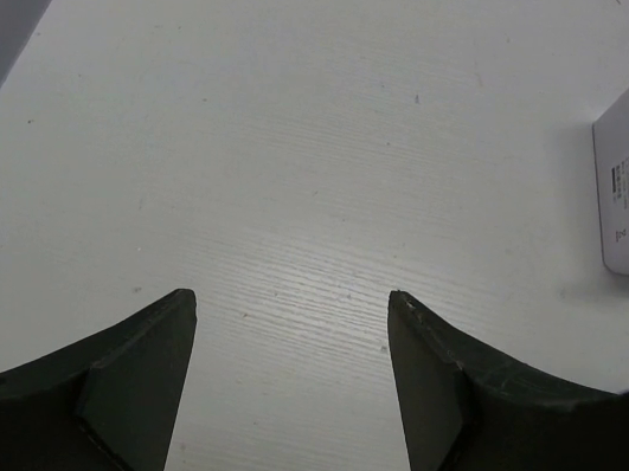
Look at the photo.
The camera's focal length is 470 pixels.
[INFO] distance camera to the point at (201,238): 32 centimeters
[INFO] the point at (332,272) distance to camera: 33 centimeters
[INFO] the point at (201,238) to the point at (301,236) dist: 7 centimeters
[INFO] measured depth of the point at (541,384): 7 centimeters
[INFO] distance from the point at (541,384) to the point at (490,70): 40 centimeters
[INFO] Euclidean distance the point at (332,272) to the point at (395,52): 21 centimeters
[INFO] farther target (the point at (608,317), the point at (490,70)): the point at (490,70)
